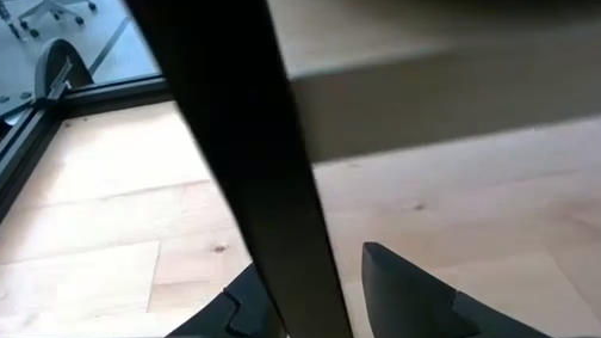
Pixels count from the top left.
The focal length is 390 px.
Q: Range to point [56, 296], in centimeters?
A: 19.7cm
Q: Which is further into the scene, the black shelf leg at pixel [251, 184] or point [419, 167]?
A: Point [419, 167]
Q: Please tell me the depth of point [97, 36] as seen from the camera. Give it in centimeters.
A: 301.2cm
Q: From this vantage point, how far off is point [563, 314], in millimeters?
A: 161mm
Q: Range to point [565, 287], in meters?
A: 0.171m
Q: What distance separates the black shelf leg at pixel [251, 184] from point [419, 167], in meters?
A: 0.208m
